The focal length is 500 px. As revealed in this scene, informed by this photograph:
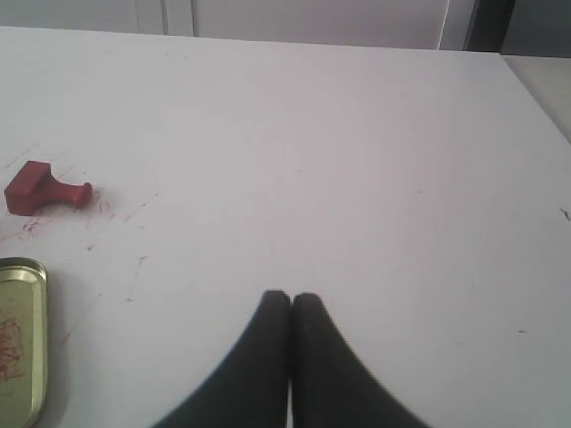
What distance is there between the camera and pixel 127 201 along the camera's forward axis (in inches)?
16.61

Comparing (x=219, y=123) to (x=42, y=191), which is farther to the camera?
(x=219, y=123)

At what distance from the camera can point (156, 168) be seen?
0.46m

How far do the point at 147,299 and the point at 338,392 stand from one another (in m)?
0.29

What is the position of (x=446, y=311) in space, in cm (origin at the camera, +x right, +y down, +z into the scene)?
(10.6, 6.4, 33.5)

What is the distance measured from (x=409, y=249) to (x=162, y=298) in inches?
7.17

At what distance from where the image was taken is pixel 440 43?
77.6 cm

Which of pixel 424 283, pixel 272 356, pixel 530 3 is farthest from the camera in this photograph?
pixel 530 3

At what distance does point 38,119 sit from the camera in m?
0.52

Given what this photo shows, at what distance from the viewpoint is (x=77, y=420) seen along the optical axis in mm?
278

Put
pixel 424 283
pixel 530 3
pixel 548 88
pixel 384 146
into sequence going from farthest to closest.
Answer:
1. pixel 530 3
2. pixel 548 88
3. pixel 384 146
4. pixel 424 283

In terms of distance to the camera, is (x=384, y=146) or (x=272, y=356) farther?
(x=384, y=146)

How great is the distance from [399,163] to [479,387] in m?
0.23

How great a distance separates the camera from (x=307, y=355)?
0.09 m

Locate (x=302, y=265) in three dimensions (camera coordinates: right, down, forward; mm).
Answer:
(13, 37, 368)

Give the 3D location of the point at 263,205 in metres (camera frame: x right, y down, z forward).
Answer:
(-0.018, -0.007, 0.421)

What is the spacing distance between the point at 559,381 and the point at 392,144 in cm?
26.5

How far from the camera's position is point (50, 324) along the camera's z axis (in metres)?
0.33

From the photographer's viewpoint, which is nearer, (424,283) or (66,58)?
(424,283)

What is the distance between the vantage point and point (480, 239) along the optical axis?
1.281 feet

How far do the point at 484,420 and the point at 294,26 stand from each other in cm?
64.2

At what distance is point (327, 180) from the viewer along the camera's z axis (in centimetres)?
44.8

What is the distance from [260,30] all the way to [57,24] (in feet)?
1.04
